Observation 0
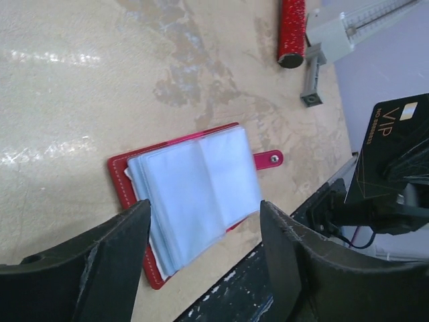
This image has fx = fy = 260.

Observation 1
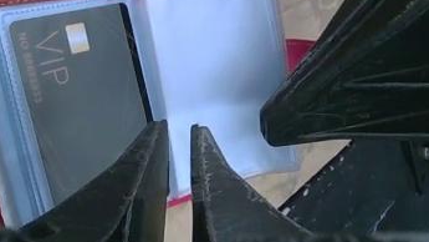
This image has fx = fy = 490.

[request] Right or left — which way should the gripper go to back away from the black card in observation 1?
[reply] Right.
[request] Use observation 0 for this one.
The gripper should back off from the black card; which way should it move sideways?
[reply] Left.
